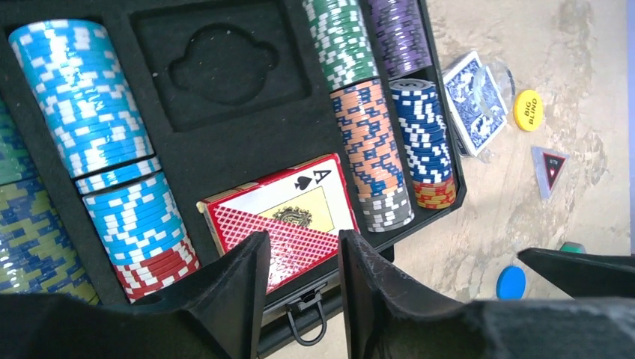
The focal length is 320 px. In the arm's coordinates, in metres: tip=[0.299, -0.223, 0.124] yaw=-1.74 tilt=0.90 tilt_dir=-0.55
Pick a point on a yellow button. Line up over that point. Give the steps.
Yellow button: pixel (528, 106)
Going straight down, the gripper lands at: (271, 222)
Offset right in the image ≈ 0.340 m
Offset up in the image ≈ 0.117 m
Image right, in the arm's axes = (cos(yaw), sin(yaw)) = (cos(-1.74), sin(-1.74)) = (-0.168, -0.986)
Image up, in the arm's axes = (-sin(yaw), cos(yaw)) = (0.986, -0.168)
Move = offset right × image right + offset up × image up = 0.340 × (-0.168, -0.986) + 0.117 × (0.986, -0.168) = (0.058, -0.355) m
Goal = tip + move = (0.299, -0.223) + (0.058, -0.355) = (0.357, -0.578) m
Length of the move = √(0.058² + (-0.355)²) = 0.360 m
Lined up before moving (within 0.02 m)? 0.360 ≥ 0.02, so no
